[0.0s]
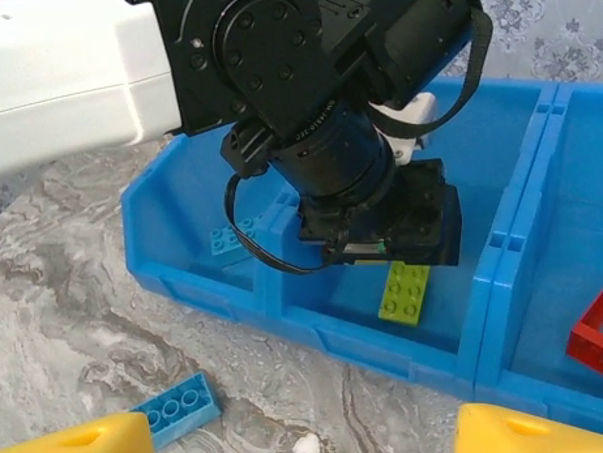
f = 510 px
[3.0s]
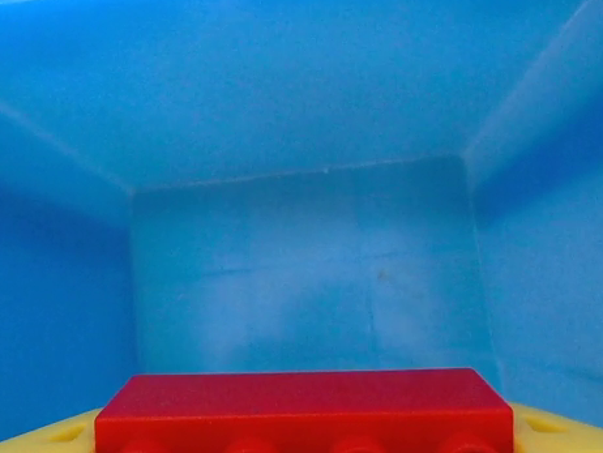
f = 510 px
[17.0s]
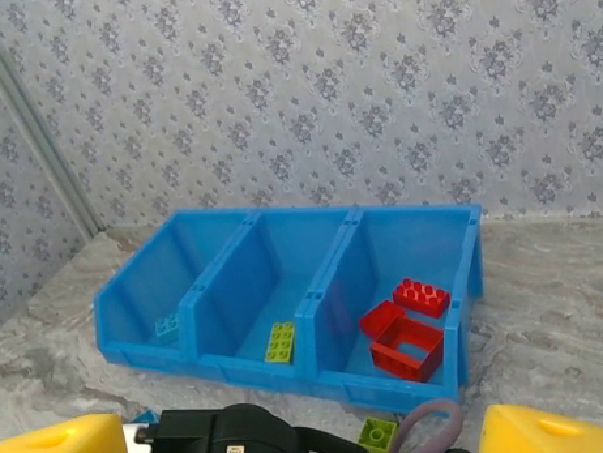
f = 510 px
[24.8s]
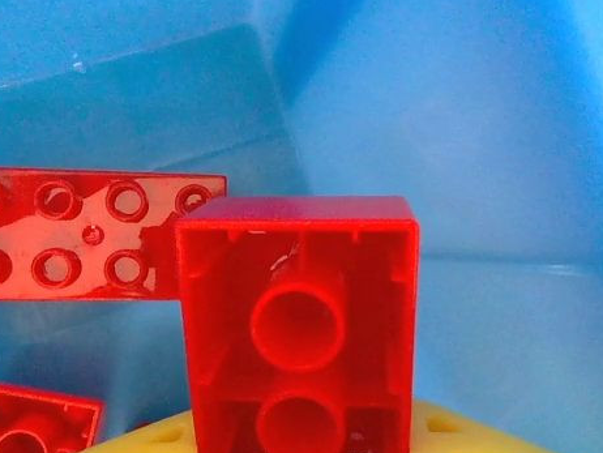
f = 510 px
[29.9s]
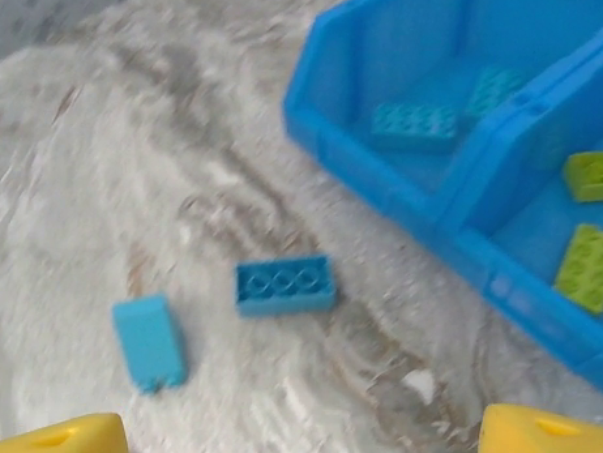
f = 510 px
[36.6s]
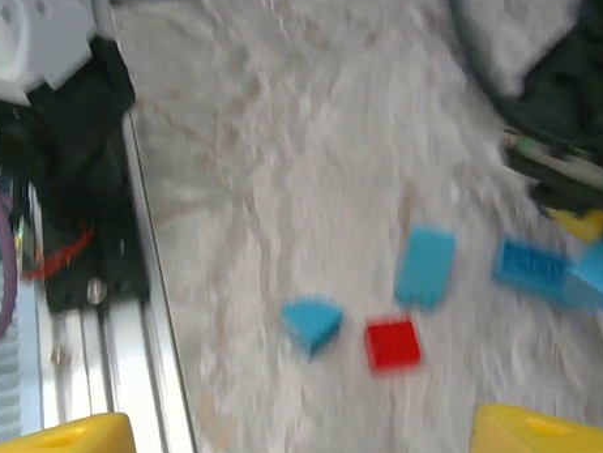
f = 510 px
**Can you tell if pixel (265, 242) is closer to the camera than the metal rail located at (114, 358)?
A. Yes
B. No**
B

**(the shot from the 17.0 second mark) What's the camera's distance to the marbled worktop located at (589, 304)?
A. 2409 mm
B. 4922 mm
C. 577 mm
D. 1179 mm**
C

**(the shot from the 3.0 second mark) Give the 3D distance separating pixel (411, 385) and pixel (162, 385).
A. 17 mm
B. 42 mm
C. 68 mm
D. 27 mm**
B

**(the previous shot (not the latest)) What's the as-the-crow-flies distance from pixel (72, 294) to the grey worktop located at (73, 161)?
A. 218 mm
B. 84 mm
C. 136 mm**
C

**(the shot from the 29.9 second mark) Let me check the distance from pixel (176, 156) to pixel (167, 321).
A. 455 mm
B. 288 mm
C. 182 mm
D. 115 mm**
C

